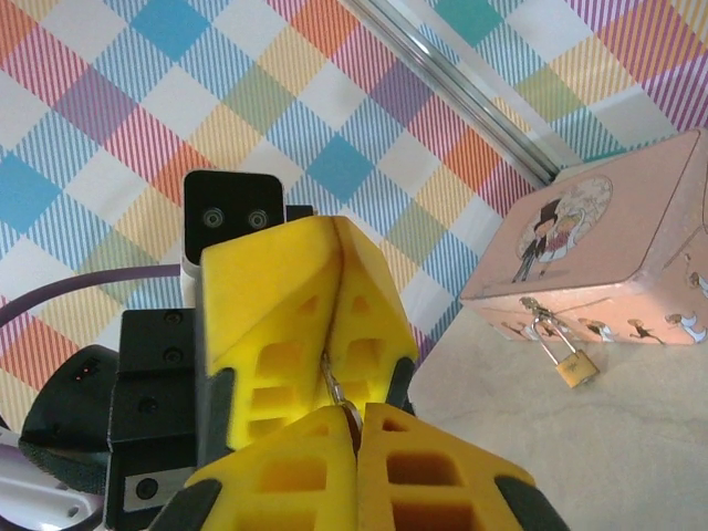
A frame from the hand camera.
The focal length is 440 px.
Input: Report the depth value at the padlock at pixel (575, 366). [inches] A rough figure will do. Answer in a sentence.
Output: From where the picture was taken, the padlock at pixel (575, 366) is about 16 in away.
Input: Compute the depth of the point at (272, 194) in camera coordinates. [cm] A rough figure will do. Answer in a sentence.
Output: From where the picture was taken, the point at (272, 194) is about 19 cm away.
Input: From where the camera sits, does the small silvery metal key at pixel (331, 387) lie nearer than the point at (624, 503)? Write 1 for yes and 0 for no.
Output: 1
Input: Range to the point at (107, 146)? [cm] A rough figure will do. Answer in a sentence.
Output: In this image, the depth of the point at (107, 146) is roughly 67 cm.
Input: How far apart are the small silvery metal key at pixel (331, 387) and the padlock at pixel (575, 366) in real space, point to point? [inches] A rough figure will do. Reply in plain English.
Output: Straight-line distance, the small silvery metal key at pixel (331, 387) to the padlock at pixel (575, 366): 15 in.
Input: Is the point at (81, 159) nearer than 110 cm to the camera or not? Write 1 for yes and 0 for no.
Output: 1
